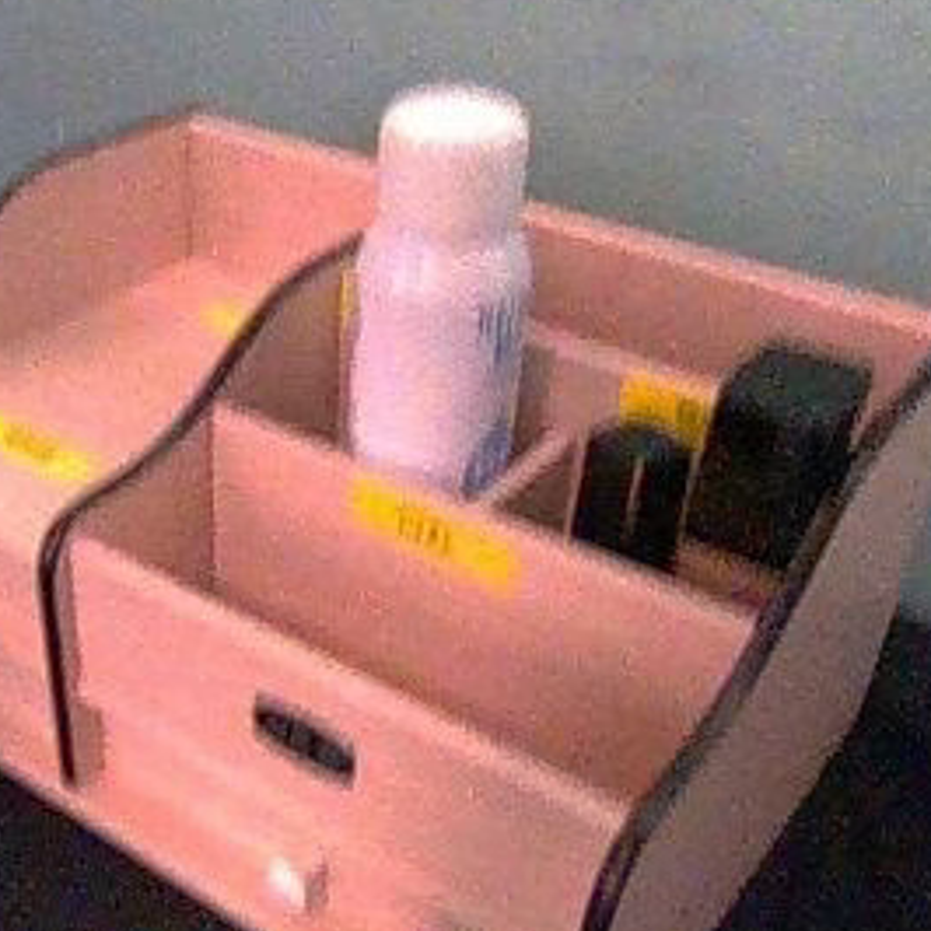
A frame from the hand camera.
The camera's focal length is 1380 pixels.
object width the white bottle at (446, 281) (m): 0.04
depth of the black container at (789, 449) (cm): 30
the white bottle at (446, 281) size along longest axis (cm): 10
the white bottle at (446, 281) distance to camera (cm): 33
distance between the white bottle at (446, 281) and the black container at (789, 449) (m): 0.09
